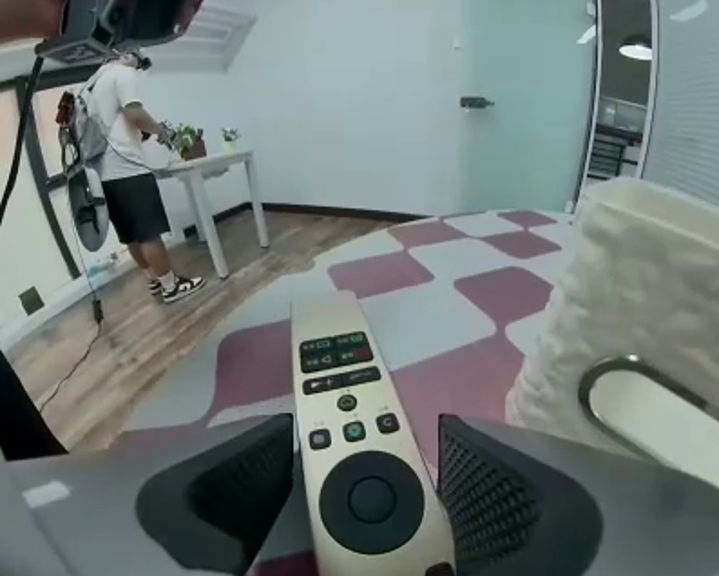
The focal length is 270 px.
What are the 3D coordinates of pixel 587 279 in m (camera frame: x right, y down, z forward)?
(0.064, -0.002, 0.063)

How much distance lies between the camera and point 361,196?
8.201 feet

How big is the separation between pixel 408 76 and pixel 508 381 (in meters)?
2.349

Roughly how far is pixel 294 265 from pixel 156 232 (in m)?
0.912

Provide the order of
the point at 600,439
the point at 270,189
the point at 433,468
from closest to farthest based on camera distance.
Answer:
the point at 600,439
the point at 433,468
the point at 270,189

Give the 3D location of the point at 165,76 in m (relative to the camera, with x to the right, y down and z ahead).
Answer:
(-1.845, -1.980, 1.860)

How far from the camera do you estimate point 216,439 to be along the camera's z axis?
0.230 ft

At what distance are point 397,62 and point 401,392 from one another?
7.906 ft

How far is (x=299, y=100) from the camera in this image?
2.220 metres

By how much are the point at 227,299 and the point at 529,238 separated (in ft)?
5.348

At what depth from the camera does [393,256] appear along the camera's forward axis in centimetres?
27.1

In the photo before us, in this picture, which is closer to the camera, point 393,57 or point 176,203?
point 393,57

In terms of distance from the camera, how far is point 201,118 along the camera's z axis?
234.5cm

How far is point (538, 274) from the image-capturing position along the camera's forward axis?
0.739 ft

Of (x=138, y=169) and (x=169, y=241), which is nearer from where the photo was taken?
(x=138, y=169)

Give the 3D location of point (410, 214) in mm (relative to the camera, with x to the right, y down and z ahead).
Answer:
(455, -662, 2375)

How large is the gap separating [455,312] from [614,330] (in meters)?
0.131

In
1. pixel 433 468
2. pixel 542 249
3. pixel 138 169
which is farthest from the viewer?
pixel 138 169

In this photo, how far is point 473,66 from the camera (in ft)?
4.975

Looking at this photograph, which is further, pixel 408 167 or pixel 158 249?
pixel 408 167

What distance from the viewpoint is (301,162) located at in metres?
2.565

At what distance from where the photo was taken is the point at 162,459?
0.055 m

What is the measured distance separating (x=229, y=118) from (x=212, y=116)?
0.629 feet
